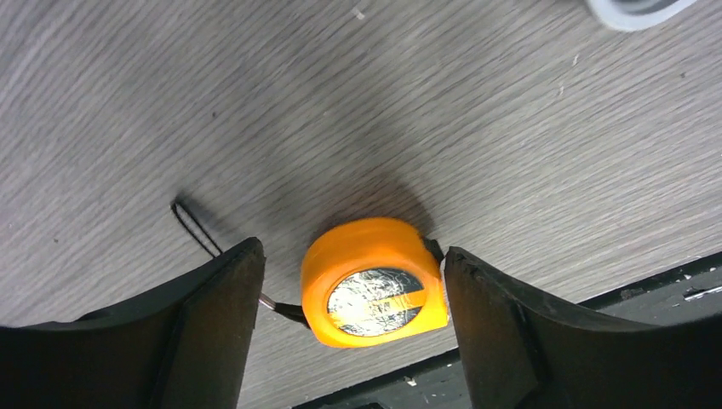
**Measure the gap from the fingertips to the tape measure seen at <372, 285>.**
1.7 centimeters

